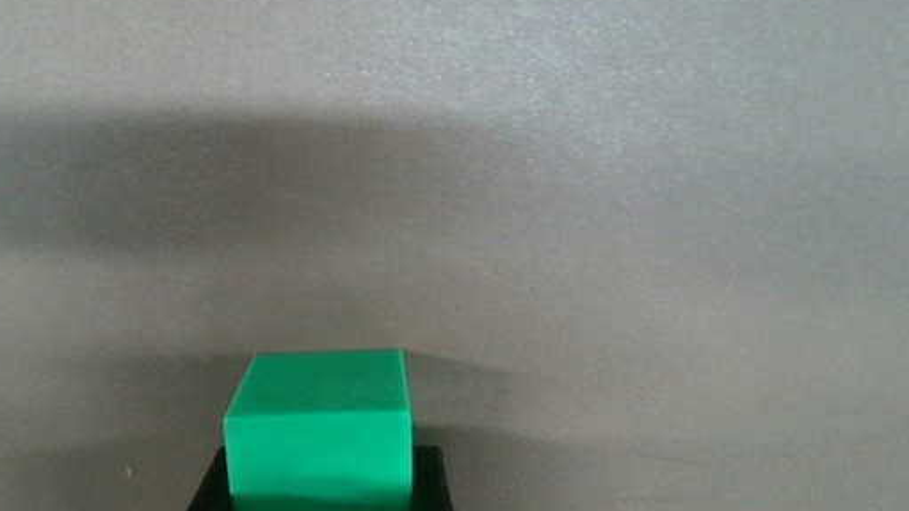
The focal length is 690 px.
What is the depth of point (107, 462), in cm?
16.4
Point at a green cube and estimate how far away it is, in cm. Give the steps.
Pixel: (317, 458)
Endpoints: (225, 468), (412, 462)
Size in pixels = √((412 − 225)² + (468 − 462)²) = 187 px
Physical size ≈ 3.4 cm
Distance = focal length × physical size / size in pixels = 690 × 3.4 / 187 = 12.5 cm
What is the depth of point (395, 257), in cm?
15.4
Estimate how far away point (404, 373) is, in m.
0.144
